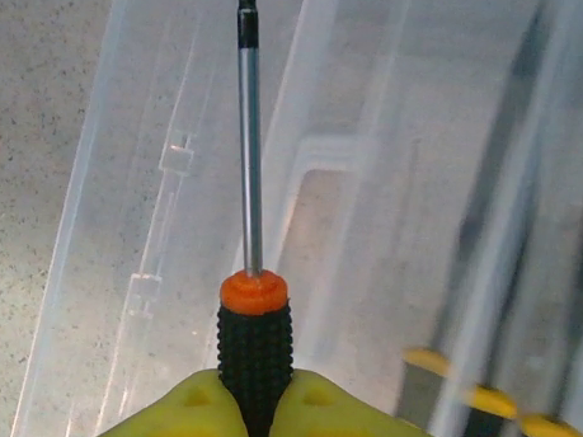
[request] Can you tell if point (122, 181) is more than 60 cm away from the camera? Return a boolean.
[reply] false
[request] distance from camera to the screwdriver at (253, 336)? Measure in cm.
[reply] 8.2
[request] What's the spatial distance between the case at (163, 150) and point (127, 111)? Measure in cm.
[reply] 3.8
